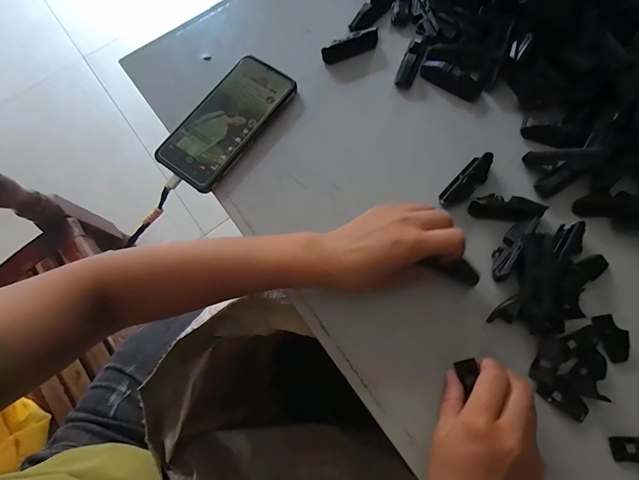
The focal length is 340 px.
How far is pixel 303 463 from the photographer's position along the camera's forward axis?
45.2 centimetres

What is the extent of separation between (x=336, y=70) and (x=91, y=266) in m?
0.34

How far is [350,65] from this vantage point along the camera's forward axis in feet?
1.39

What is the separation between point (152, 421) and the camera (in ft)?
1.15

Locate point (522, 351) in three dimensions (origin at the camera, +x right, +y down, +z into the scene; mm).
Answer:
(187, 103, 318)

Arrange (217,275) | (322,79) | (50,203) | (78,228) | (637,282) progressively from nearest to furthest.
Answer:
(217,275), (637,282), (322,79), (50,203), (78,228)

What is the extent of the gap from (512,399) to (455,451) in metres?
0.06

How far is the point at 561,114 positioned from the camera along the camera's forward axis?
381 millimetres

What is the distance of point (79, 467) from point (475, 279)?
43.8 cm

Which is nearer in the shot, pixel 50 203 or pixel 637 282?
pixel 637 282

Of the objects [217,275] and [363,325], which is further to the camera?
[363,325]

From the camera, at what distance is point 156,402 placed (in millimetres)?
348

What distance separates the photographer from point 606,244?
34.3 centimetres

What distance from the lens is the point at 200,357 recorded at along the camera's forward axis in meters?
0.36

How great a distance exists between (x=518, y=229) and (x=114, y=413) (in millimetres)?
521

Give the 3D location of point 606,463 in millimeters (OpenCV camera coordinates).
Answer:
(240, 186, 287)

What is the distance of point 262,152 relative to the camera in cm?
39.1

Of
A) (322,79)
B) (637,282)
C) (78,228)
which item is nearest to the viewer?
(637,282)

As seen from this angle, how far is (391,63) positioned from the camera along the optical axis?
417 millimetres

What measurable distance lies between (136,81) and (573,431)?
0.60 m

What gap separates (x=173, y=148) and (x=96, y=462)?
34.6 cm

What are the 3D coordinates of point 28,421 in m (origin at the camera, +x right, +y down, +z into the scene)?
(-0.481, 0.299, 0.568)

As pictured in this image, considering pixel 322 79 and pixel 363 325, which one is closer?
pixel 363 325
